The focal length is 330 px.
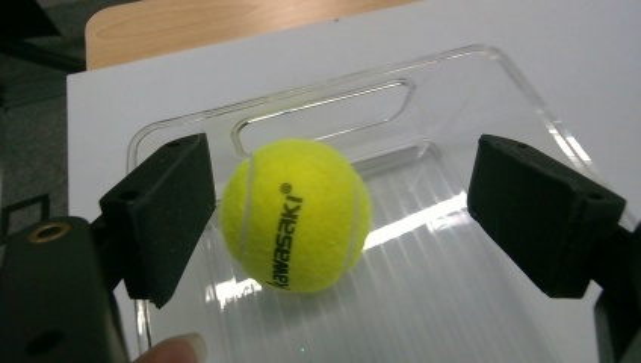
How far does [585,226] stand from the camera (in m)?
0.067

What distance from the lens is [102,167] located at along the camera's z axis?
7.89 inches

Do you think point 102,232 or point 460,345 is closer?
point 102,232

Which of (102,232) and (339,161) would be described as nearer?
(102,232)

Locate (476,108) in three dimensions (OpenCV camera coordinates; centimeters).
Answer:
(10.5, -4.8, 21.6)

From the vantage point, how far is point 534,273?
78 millimetres

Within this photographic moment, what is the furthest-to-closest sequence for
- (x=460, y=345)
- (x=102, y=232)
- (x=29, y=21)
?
1. (x=29, y=21)
2. (x=460, y=345)
3. (x=102, y=232)

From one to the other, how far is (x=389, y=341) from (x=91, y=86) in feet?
0.817

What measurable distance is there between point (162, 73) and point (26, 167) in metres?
0.972

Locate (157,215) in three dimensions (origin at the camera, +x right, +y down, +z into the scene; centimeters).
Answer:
(-3.5, 0.8, 7.2)

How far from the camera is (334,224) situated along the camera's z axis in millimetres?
120

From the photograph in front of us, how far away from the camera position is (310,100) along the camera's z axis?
0.139 m

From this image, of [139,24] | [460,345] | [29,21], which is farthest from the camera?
[29,21]

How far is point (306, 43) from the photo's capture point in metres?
0.248

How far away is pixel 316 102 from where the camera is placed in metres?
0.140

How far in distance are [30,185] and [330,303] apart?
107.0 centimetres

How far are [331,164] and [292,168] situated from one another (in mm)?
16

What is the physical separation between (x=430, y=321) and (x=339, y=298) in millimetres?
45

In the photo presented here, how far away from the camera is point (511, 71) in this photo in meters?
0.140

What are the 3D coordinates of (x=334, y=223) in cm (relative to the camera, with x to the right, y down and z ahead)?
(0.6, 1.5, 12.0)

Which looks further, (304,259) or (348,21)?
(348,21)

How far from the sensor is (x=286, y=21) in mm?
288
